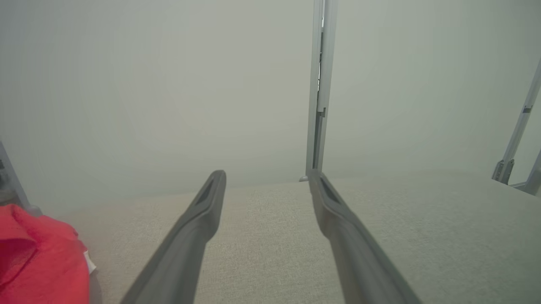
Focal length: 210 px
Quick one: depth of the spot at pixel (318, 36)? 64.6 cm
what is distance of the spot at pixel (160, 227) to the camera 33.7 cm
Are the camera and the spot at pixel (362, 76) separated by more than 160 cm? no
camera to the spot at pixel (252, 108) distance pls 67.2 cm
